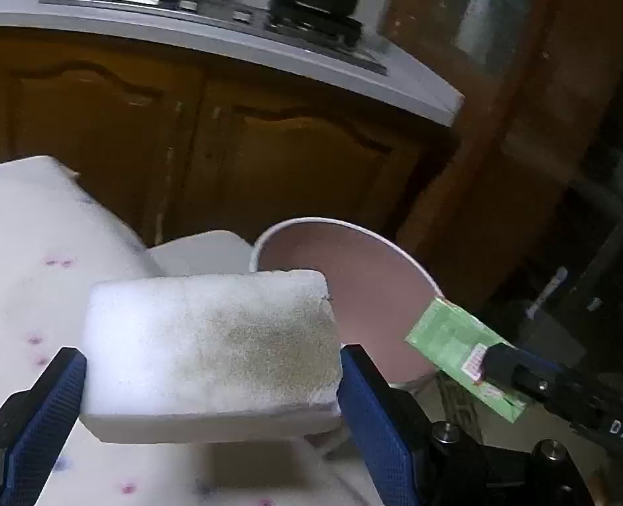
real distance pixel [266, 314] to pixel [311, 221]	30 centimetres
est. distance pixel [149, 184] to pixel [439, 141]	64 centimetres
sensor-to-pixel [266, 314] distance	12 centimetres
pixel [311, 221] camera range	42 centimetres
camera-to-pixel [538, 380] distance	18 centimetres
